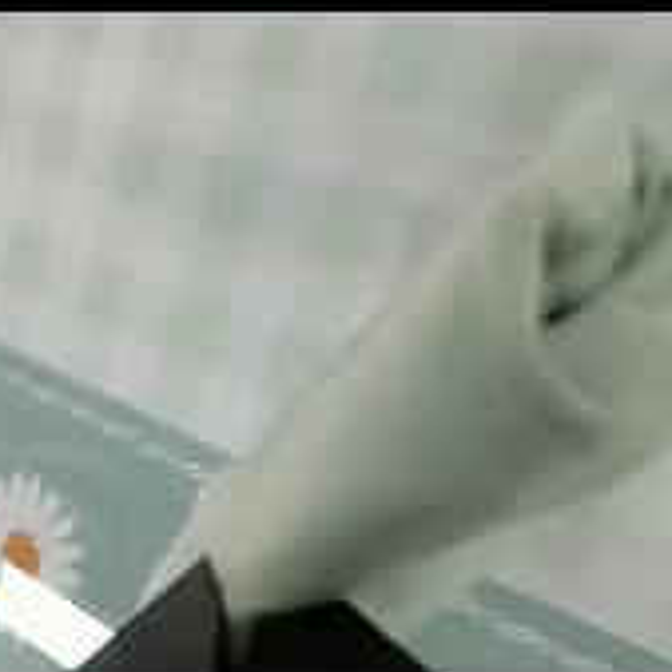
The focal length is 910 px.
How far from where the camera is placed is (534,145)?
0.46 meters

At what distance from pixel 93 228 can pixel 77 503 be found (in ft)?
0.63

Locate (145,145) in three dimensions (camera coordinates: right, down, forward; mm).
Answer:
(-124, -124, 590)

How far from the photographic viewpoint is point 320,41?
0.52 meters

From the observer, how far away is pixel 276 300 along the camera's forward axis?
538 millimetres

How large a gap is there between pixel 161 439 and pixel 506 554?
0.24 meters

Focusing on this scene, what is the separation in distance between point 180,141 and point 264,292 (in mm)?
116

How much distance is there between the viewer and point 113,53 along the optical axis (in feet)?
1.99

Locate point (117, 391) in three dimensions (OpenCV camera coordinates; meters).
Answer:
(-0.148, 0.037, 0.605)

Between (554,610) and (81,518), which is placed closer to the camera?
(554,610)

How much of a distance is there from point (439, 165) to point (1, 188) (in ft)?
1.15

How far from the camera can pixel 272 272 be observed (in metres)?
0.54

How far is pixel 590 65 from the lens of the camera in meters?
0.45

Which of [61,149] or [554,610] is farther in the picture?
[61,149]

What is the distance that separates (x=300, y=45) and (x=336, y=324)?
0.16 metres

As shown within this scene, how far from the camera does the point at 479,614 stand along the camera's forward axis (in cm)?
47.0

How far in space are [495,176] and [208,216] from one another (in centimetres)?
18.3

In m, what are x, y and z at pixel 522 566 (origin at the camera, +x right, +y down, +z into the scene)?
(0.093, 0.115, 0.462)

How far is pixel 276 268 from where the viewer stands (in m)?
0.54

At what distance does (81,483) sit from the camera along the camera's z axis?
2.039ft
